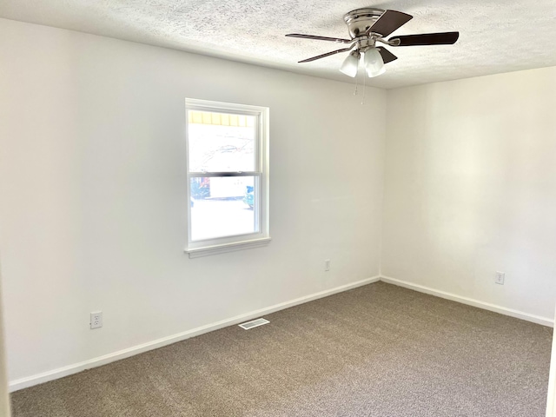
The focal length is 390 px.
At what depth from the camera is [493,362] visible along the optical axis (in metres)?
2.95

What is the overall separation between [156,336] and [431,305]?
2.80m

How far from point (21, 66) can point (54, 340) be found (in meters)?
1.81

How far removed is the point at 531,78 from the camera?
11.9 feet

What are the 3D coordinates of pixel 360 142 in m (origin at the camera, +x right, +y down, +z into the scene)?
(0.96, -0.77, 4.57)

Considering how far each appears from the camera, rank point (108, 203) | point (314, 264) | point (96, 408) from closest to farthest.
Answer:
point (96, 408) < point (108, 203) < point (314, 264)

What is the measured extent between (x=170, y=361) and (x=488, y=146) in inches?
141

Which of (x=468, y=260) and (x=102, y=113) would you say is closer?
(x=102, y=113)

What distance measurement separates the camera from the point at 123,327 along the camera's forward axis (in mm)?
2973

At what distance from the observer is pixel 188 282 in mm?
3295

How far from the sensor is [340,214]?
446 cm

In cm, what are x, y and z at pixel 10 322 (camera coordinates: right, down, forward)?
(-172, 74, 251)

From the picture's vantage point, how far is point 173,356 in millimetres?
3012

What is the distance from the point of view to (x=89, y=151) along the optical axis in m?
2.71

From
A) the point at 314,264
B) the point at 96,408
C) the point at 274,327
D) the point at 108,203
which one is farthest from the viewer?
the point at 314,264

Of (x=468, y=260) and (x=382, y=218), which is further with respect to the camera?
(x=382, y=218)

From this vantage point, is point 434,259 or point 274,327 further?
point 434,259

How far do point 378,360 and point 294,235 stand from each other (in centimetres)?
150

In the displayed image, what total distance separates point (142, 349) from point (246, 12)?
2535 mm

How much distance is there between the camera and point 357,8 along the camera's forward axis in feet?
6.98

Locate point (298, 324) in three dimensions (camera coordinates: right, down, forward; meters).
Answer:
(0.19, 1.08, 3.62)

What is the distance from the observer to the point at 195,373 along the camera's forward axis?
279 centimetres

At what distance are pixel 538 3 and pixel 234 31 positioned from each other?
1.73 m
